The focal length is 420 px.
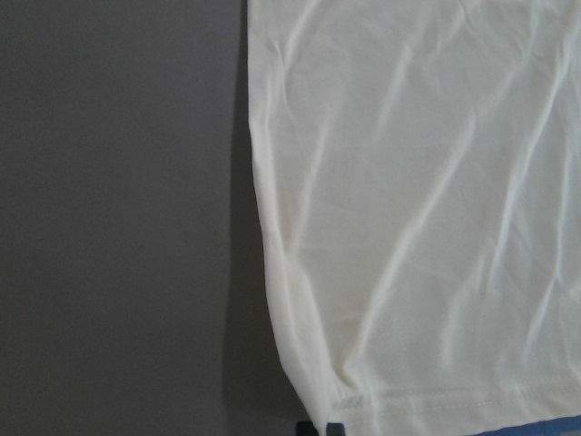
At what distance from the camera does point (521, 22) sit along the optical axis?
0.728ft

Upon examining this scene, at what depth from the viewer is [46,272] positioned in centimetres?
16.1

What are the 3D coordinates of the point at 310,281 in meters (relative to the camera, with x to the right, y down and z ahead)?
(0.009, 0.027, 0.188)

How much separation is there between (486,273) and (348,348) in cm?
8.3

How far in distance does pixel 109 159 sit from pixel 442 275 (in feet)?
0.526

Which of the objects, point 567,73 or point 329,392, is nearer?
point 329,392

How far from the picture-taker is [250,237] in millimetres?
183

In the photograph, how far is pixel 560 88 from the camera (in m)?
0.229

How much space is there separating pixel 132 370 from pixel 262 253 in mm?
69

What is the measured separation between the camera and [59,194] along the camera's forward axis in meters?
0.164

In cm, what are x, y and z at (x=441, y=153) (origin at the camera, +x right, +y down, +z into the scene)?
(7.5, -3.4, 21.0)

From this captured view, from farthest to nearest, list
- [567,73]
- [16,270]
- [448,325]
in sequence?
[567,73]
[448,325]
[16,270]

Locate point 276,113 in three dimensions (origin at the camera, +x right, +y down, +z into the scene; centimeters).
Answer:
(-0.6, -4.7, 18.8)

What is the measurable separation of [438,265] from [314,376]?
85mm

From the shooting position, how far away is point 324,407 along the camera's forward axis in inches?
6.49

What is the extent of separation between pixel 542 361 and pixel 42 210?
24.7 cm

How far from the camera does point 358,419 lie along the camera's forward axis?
0.189 meters

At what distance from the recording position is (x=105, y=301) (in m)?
0.166

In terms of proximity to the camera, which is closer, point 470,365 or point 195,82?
point 195,82

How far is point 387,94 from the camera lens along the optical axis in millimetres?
203

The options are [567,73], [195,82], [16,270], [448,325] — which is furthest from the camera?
[567,73]

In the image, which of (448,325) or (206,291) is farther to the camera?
(448,325)
